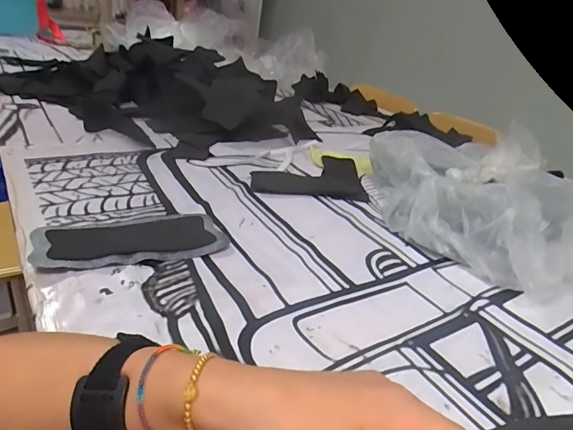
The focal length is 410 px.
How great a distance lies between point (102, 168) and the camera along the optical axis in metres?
0.728

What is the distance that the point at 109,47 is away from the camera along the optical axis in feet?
6.646

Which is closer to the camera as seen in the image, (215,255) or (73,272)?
(73,272)

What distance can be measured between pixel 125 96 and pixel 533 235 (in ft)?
3.545

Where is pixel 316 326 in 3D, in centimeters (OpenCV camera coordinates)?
(3.1, 11.8, 43.9)

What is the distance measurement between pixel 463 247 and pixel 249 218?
0.305 metres

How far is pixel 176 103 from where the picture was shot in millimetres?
929

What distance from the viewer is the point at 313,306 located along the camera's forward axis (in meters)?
0.468

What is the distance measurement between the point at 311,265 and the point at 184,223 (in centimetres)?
18.4

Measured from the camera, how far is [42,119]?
970mm

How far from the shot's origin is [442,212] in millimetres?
607

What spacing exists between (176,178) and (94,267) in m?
0.303

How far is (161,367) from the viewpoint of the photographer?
22.5 centimetres

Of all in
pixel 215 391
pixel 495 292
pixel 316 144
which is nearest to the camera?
pixel 215 391

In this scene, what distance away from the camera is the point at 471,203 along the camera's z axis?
58.8cm

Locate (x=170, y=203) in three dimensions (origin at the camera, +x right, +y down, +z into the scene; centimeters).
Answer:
(-18.6, -1.9, 64.3)

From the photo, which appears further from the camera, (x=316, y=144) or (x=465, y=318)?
(x=316, y=144)

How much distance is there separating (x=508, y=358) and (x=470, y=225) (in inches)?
7.84

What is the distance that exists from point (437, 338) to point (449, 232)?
7.75 inches

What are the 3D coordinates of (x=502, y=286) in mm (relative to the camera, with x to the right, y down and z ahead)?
(287, 95, 573)

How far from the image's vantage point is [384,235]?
25.36 inches

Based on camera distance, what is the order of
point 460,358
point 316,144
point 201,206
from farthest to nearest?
point 316,144 → point 201,206 → point 460,358
